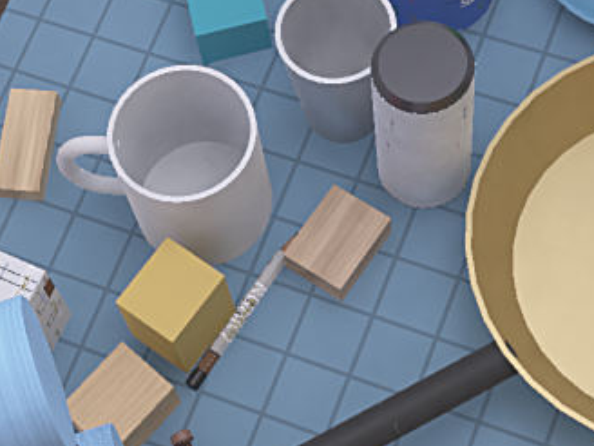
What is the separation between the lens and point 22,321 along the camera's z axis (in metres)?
0.549

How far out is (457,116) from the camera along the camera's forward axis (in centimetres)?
88.0

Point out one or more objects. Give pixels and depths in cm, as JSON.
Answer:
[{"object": "mug", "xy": [183, 155], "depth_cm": 100.3}]

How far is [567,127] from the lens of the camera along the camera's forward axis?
0.977 m

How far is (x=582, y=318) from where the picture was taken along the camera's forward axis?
3.107ft

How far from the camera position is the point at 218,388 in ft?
3.121

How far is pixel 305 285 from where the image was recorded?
971 mm

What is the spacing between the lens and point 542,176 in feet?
3.216
